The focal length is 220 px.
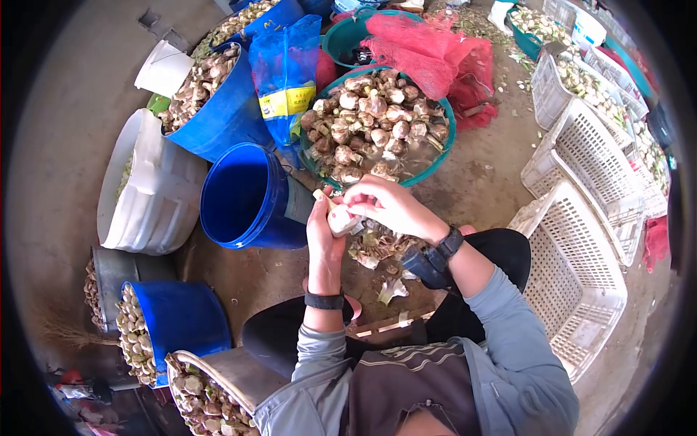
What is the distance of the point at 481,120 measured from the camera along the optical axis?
0.743m

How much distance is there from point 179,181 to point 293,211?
0.739 meters

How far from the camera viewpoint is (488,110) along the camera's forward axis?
725 mm

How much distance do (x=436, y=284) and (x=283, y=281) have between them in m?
0.718

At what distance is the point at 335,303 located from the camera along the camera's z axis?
34.2 cm

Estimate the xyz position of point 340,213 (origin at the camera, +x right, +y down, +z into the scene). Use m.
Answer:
(-0.008, -0.012, 0.352)

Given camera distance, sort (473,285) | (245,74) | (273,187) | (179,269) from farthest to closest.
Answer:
(179,269), (245,74), (273,187), (473,285)

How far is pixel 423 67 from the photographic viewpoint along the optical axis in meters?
0.565

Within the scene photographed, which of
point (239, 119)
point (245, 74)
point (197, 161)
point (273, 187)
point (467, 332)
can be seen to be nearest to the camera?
point (467, 332)

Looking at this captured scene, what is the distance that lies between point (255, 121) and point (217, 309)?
0.926m

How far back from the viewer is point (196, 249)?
3.650 feet

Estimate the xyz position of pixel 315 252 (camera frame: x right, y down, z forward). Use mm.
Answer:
(-46, 50, 347)

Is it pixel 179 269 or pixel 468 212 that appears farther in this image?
pixel 179 269

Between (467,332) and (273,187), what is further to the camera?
(273,187)

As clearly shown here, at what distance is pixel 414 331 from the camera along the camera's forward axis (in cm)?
43.0

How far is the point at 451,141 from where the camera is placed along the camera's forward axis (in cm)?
62.1

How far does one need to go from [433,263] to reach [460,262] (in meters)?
0.044

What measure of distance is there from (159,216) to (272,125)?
28.13 inches

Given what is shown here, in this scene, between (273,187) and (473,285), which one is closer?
(473,285)

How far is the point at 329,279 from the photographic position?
0.347 metres

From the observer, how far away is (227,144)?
2.693 feet

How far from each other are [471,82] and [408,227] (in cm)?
100.9

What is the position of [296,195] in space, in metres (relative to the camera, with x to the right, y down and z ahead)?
(-0.149, -0.078, 0.681)
